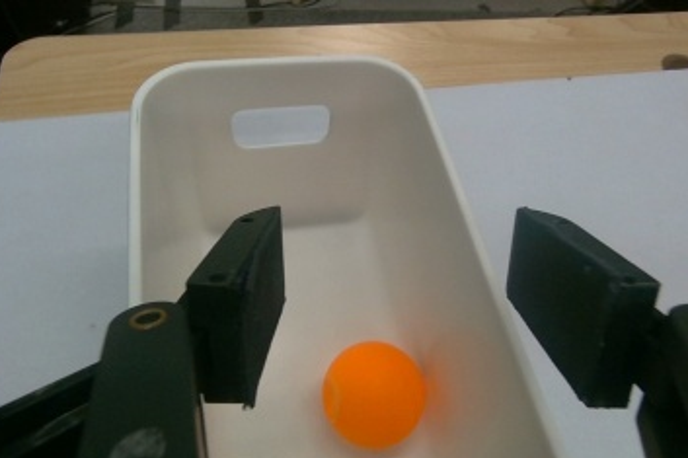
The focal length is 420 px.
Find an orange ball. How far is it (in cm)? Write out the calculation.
Position in the image: (377, 390)
Edges: (336, 432), (411, 357)
Span in pixels = √((411 - 336)² + (432 - 357)²) = 106 px
True span ≈ 4.2 cm
Distance = focal length × true span / span in pixels = 420 × 4.2 / 106 = 16.6 cm
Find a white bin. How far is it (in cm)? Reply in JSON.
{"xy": [277, 88], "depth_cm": 16.1}
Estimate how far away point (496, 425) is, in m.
0.12
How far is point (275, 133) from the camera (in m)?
0.26
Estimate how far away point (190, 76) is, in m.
0.15
